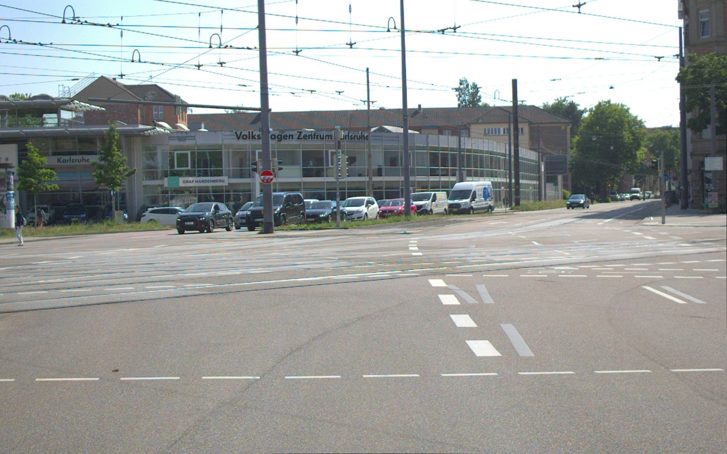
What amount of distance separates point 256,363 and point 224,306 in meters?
6.19

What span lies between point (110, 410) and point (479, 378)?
11.5 feet

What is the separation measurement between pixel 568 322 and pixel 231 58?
908 inches

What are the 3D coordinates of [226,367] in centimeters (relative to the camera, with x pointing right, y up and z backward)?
(-126, -134, -1210)

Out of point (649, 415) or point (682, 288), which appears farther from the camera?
point (682, 288)

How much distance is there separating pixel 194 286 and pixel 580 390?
1264 cm

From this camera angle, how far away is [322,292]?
67.2 feet

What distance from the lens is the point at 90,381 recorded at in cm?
1112

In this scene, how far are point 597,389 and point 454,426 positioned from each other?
7.38 feet

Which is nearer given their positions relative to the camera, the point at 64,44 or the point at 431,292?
the point at 431,292

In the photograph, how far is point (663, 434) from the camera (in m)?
8.59

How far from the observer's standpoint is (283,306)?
1840 centimetres

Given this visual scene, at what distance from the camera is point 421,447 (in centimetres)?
812

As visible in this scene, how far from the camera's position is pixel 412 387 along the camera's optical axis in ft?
35.5

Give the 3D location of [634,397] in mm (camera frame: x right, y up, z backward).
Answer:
(2150, -1367, -10207)

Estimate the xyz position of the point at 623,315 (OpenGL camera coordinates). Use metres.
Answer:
(3.49, -1.23, -17.25)

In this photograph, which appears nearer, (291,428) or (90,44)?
(291,428)

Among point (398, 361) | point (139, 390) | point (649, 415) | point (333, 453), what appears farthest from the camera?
point (398, 361)

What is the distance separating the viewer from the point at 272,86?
5556 centimetres

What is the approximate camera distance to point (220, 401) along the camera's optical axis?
10009 millimetres

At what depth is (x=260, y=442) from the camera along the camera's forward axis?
8313 mm

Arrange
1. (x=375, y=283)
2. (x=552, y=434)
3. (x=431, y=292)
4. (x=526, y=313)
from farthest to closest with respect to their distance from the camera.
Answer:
(x=375, y=283) → (x=431, y=292) → (x=526, y=313) → (x=552, y=434)

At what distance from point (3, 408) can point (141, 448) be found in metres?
2.07
